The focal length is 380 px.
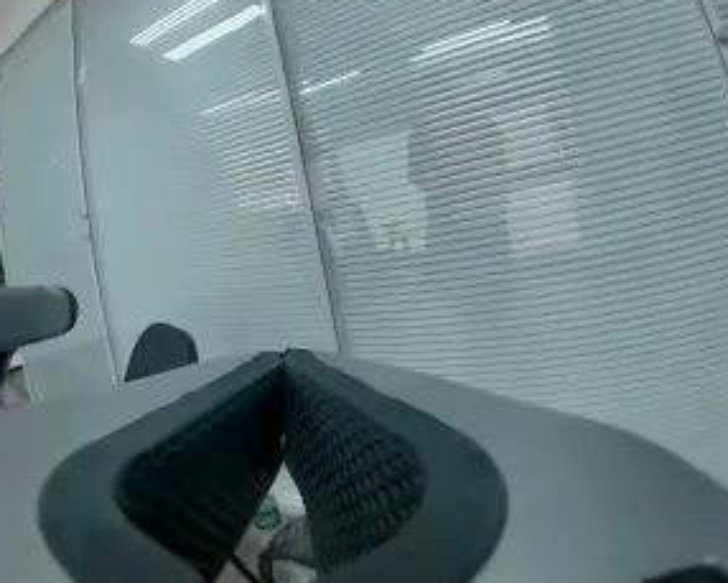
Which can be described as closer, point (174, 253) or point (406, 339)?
point (406, 339)

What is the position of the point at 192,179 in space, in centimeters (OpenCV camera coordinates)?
(-58.0, -35.9, 118.0)

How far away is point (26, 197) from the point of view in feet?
5.297

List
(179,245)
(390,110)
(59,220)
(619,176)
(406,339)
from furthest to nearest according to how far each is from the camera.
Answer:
1. (59,220)
2. (179,245)
3. (406,339)
4. (390,110)
5. (619,176)

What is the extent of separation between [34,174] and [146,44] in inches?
43.50

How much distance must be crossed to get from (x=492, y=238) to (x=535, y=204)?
13.0cm

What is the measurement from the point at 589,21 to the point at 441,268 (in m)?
0.707

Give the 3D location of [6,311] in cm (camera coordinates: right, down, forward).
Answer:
(-15.1, 2.1, 12.9)

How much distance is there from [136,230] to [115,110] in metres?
0.515

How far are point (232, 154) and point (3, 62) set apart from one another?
213.8 cm

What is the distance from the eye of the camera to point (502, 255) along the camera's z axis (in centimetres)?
96.0

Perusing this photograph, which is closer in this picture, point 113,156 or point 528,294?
point 528,294

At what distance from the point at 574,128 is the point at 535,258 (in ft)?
1.040

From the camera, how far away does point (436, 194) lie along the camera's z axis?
3.169ft

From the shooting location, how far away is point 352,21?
88.5 cm

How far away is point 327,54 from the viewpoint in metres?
0.934

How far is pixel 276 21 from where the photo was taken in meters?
0.942

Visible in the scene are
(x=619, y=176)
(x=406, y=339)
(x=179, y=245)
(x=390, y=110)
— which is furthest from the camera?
(x=179, y=245)

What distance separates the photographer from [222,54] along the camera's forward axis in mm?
1016

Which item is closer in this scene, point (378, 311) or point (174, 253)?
point (378, 311)

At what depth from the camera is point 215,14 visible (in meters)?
0.983

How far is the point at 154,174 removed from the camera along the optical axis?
1235 millimetres

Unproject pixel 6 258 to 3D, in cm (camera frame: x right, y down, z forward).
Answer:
(-222.2, -4.1, 184.5)
